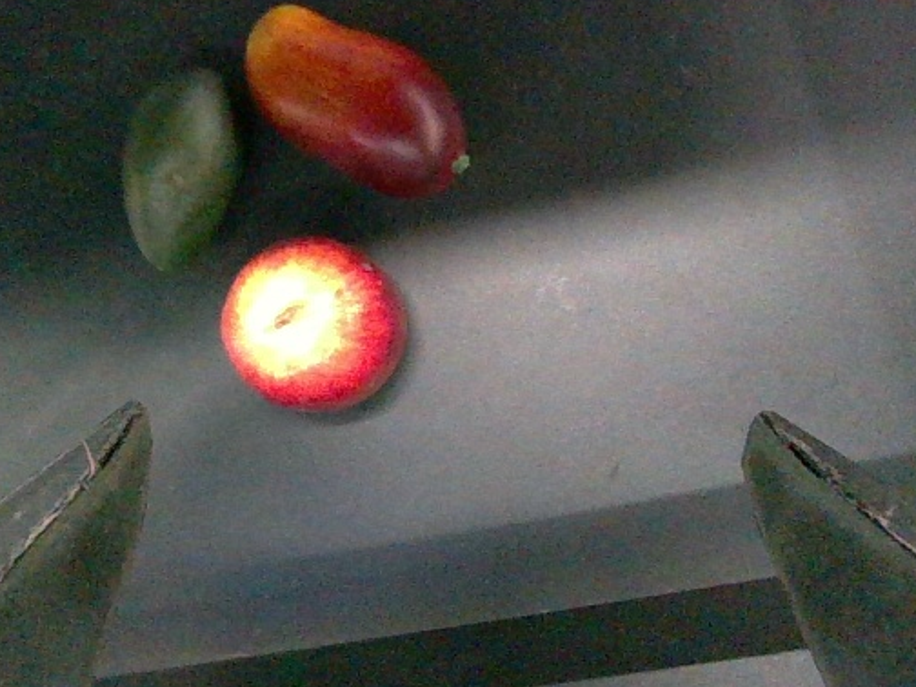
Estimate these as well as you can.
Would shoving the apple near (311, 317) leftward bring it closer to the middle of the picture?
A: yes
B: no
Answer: B
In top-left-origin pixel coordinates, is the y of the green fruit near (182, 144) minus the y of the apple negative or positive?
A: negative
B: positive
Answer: A
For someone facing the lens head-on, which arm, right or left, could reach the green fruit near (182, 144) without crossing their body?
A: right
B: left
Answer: A
